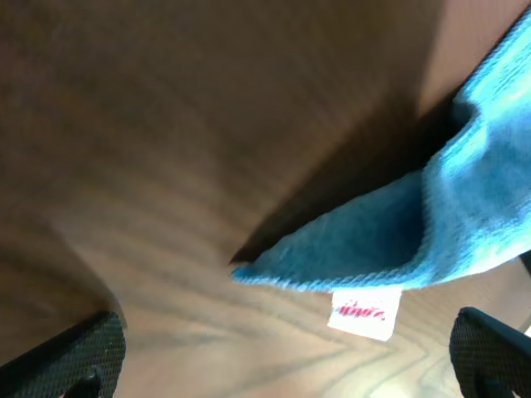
Prompt: What's the vertical misalignment between the gripper heading and the small sky-blue knitted fabric cloth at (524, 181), seen in the wrist cam?
Response: Up: 1.4 cm

Prompt: Would you say the small sky-blue knitted fabric cloth is left or right of the gripper?
A: left
B: right
Response: B

Prompt: Which way to the white label from the tool tip, left or right?
A: left
B: right
Response: B

